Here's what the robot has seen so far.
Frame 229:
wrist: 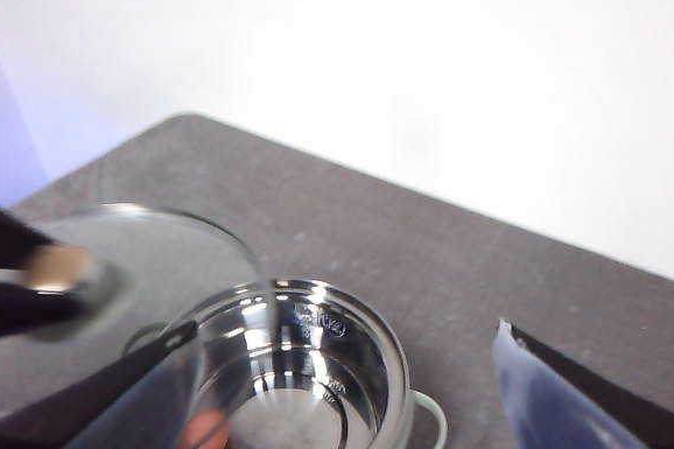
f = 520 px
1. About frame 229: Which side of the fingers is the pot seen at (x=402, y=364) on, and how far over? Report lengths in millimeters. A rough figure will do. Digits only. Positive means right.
+49
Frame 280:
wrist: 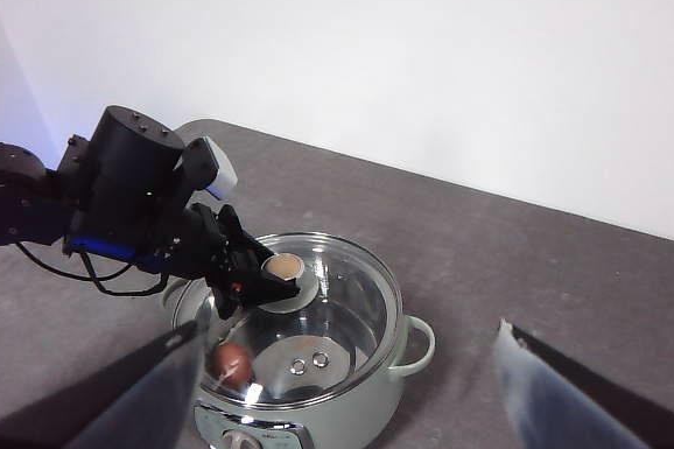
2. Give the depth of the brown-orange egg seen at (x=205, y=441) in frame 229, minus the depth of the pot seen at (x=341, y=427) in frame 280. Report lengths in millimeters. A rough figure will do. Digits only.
-408
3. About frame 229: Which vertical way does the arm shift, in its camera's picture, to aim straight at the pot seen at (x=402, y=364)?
down
